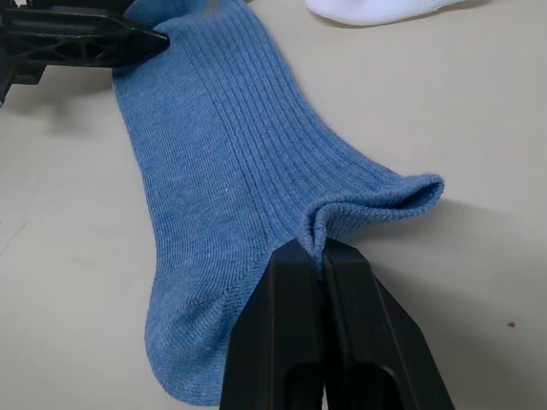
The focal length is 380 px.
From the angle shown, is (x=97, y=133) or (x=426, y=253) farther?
(x=97, y=133)

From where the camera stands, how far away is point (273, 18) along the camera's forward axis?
0.610 ft

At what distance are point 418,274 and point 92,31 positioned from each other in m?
0.177

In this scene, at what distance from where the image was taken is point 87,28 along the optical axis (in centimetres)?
17.6

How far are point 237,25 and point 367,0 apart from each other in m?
0.061

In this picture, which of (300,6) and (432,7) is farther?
(300,6)

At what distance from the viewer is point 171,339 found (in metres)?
0.105

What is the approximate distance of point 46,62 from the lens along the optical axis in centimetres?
18.9

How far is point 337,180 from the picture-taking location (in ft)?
0.401

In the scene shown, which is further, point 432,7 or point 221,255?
point 432,7

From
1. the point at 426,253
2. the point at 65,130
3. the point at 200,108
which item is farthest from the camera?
the point at 65,130

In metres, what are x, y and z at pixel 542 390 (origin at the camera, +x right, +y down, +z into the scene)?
(0.067, 0.046, 0.090)

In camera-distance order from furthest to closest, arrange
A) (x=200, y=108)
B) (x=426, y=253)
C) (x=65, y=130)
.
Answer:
(x=65, y=130), (x=200, y=108), (x=426, y=253)

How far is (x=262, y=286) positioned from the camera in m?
0.072

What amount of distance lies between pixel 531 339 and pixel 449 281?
2.4cm

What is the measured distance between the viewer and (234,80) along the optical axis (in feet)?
0.538

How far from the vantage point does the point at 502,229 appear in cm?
10.8

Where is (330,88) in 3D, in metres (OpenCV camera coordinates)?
(0.023, -0.047, 0.152)

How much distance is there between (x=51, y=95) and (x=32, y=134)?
2.8 cm

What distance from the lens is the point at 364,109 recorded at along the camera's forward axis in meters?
0.141

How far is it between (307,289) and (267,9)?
169mm

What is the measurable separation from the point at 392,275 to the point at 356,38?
106 mm

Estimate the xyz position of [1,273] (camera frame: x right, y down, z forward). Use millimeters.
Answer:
(-125, 31, 171)
